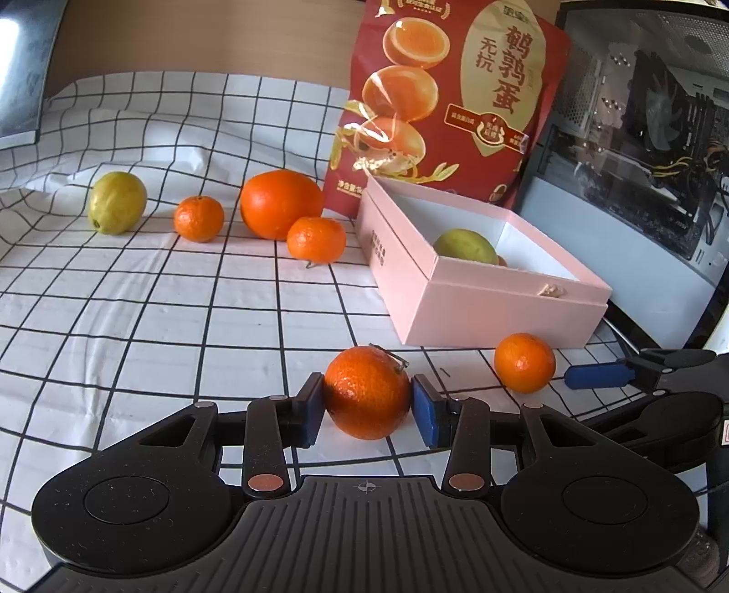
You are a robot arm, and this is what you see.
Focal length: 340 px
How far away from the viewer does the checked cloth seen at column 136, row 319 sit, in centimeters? The checked cloth seen at column 136, row 319 lies at roughly 18.2 cm from the camera.
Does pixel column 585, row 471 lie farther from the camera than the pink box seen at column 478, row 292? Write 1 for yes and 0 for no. 0
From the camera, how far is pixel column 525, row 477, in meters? From the lens, pixel column 525, row 477 is about 0.058 m away.
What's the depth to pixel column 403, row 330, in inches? In camera coordinates, pixel column 403, row 330 has a depth of 9.2 in.
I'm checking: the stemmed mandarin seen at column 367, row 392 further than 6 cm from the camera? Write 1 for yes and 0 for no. 1
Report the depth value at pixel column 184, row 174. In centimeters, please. Pixel column 184, row 174 lies at roughly 33.2 cm from the camera.
